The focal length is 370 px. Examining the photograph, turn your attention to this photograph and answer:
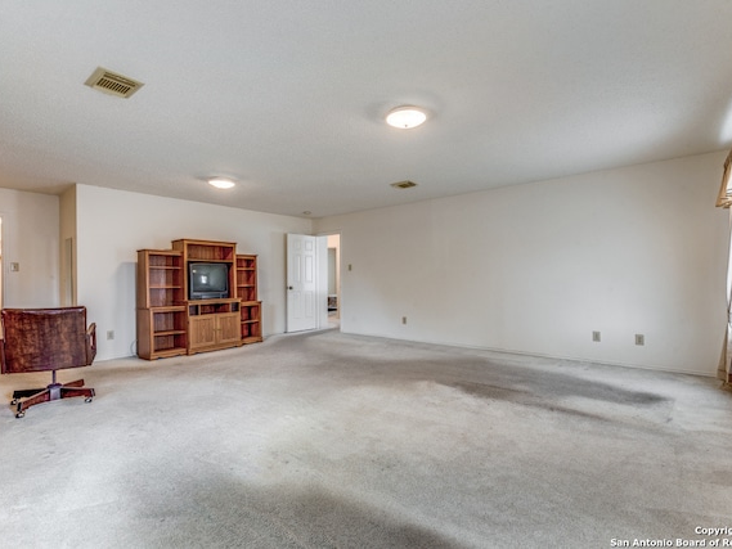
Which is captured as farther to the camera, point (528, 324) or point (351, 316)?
point (351, 316)

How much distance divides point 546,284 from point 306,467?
4.13m

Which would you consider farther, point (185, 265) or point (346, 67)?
point (185, 265)

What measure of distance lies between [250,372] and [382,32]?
3650mm

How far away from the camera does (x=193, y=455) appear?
2280mm

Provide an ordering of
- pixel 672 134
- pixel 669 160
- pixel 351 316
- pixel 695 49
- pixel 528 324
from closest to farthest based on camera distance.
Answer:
pixel 695 49 < pixel 672 134 < pixel 669 160 < pixel 528 324 < pixel 351 316

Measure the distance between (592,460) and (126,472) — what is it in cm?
270

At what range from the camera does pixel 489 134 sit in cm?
336

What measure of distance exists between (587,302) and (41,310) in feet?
18.9

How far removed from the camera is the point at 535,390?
3.56 metres

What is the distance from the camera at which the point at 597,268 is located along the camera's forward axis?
15.2 feet

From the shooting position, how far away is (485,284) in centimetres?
554

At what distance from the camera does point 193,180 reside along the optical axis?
15.7 feet

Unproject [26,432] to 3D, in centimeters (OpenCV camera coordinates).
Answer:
(-246, 114, 266)

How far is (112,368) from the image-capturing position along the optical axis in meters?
4.59

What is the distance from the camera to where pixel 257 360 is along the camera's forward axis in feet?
16.0

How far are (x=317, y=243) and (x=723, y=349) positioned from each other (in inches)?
253

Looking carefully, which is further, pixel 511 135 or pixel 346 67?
pixel 511 135

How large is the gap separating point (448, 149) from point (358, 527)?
3.32 m

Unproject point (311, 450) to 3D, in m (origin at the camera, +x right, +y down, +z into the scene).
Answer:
(-0.34, 1.12, 2.34)

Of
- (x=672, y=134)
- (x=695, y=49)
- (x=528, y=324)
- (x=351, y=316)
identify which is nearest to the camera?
(x=695, y=49)

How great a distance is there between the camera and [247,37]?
6.50 ft

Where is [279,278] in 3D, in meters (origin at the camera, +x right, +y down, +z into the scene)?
(-1.72, 0.08, 7.37)
